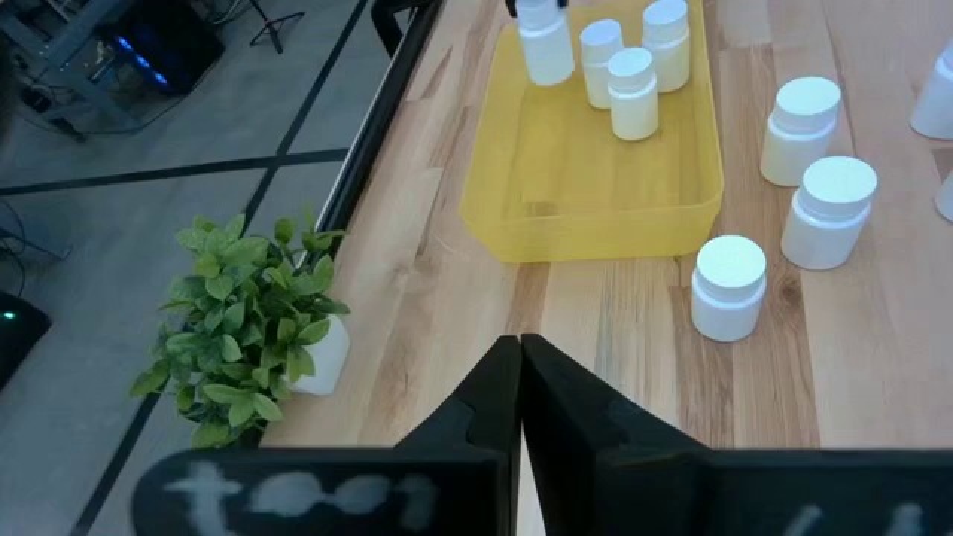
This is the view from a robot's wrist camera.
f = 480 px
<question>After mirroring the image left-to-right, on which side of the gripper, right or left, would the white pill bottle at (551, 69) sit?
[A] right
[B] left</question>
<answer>B</answer>
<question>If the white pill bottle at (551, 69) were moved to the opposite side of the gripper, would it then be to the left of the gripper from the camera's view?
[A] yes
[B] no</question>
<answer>A</answer>
